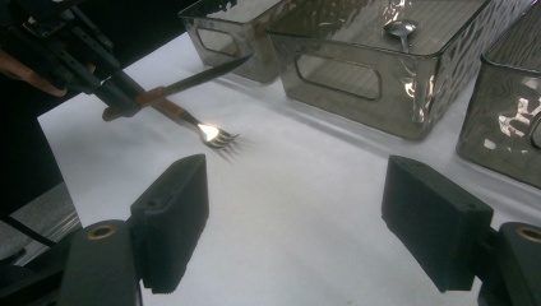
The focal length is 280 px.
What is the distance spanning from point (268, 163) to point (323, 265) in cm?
10.1

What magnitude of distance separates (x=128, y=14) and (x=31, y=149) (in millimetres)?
690

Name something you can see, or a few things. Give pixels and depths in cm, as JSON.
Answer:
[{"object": "fork", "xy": [213, 135], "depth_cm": 29.5}]

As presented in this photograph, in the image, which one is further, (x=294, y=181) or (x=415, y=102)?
(x=294, y=181)

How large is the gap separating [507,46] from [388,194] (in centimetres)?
14.8

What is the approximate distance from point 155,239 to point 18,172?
1.501m

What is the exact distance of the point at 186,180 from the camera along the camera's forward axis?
0.080 m

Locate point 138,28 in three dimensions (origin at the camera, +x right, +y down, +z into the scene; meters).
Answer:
(-0.510, -0.488, 1.071)

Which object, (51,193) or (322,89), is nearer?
(322,89)

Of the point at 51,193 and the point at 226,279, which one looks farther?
the point at 51,193

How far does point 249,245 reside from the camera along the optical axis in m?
0.199

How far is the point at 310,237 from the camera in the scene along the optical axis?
0.191 metres

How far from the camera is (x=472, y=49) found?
208mm

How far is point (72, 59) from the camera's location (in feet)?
0.823

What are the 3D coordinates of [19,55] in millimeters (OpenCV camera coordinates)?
(-209, -82, 230)

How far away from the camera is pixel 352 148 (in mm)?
234

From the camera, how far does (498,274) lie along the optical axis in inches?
2.39

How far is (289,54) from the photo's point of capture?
0.828 feet
